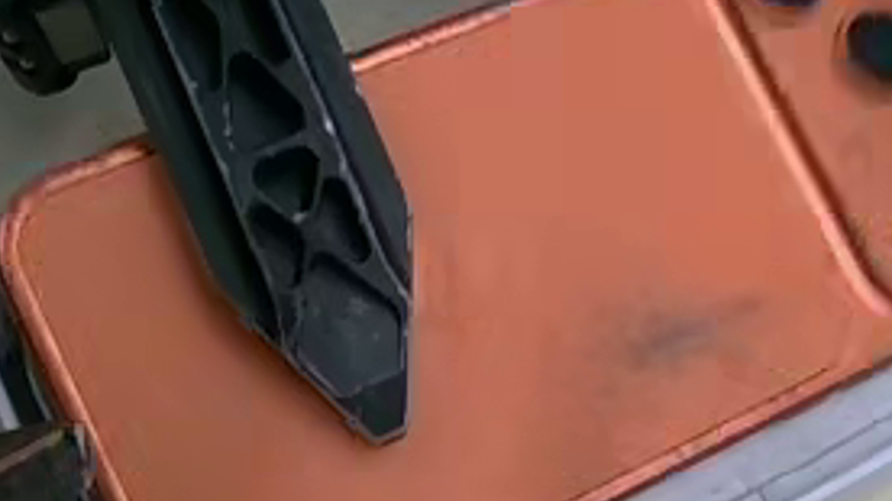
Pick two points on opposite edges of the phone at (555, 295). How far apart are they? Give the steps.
Real span ≈ 7.7 cm
Opposite edges: (423, 32), (649, 483)
Apparent span = sqrt((649 - 423)^2 + (483 - 32)^2) = 504 px
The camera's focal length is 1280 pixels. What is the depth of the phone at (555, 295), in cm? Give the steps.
Distance from the camera = focal length * real span / apparent span = 1280 * 7.7 / 504 = 19.6 cm
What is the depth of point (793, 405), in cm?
19.0
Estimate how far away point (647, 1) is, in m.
0.21
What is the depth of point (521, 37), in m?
0.20
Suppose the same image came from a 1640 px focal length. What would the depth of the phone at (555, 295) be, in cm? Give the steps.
Distance from the camera = focal length * real span / apparent span = 1640 * 7.7 / 504 = 25.1 cm
